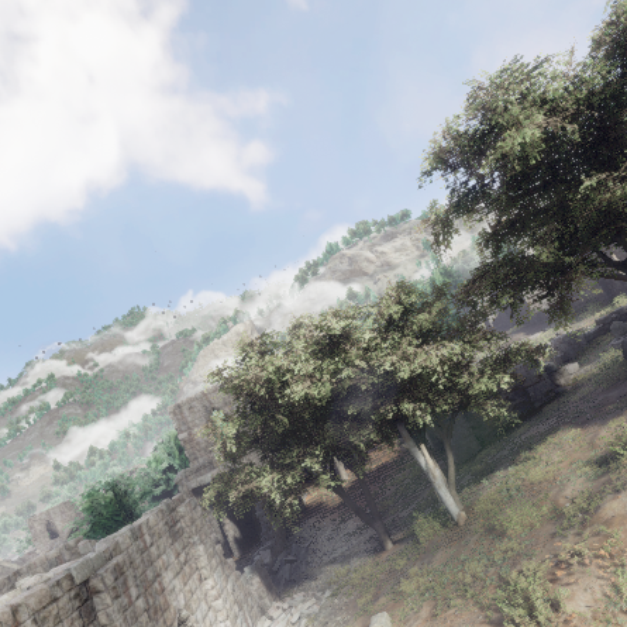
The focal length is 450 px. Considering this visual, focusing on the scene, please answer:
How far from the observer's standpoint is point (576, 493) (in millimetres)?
12233

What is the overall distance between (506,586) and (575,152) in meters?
11.6

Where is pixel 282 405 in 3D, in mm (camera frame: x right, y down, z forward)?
(-1211, 3510, 16675)

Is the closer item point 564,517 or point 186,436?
point 564,517

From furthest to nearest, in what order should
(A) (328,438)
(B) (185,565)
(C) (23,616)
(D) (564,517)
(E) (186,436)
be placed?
(E) (186,436)
(A) (328,438)
(B) (185,565)
(D) (564,517)
(C) (23,616)

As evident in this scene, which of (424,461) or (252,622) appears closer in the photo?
(424,461)

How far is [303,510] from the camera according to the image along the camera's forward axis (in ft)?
96.4

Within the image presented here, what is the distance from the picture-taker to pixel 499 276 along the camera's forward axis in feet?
52.0

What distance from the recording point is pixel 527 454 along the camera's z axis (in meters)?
16.6

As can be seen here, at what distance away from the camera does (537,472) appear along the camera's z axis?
15001mm

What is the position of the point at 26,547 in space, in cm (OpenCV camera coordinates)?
(-4457, 3639, 6581)

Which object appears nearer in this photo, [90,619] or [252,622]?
[90,619]

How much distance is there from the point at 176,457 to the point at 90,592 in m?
33.0

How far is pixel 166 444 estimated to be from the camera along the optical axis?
40.3 meters

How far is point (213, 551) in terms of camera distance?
15.7 meters

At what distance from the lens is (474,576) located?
1175 cm

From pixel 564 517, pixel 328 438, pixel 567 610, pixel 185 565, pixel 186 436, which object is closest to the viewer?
pixel 567 610

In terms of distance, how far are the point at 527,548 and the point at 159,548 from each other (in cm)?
1038

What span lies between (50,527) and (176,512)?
67.0 metres

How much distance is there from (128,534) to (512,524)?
422 inches

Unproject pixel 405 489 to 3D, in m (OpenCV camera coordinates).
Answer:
(4.89, 9.65, 24.12)

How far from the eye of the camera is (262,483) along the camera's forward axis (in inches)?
615

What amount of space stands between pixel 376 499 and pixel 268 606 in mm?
9104
